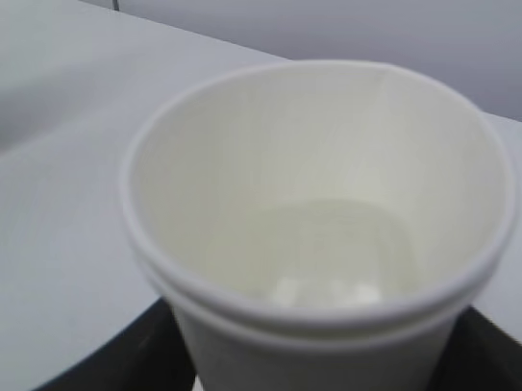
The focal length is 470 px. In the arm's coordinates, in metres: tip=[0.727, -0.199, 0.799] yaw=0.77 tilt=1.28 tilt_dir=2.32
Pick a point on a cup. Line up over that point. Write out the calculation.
Cup: pixel (308, 385)
Going straight down, the gripper lands at: (296, 381)
Error right in the picture ~ -0.003 m
Error up in the picture ~ -0.036 m
Picture right, in the arm's axes = (cos(yaw), sin(yaw)) = (cos(0.77), sin(0.77)) = (0.718, 0.696)
Picture up, in the arm's axes = (-sin(yaw), cos(yaw)) = (-0.696, 0.718)
Move = error right * picture right + error up * picture up = -0.003 * (0.718, 0.696) + (-0.036) * (-0.696, 0.718) = (0.023, -0.028) m
Target = tip + move = (0.727, -0.199) + (0.023, -0.028) = (0.750, -0.227) m
Length of the move = sqrt(0.023**2 + (-0.028)**2) = 0.036 m
Lined up before moving (within 0.02 m)? 0.036 >= 0.02, so no
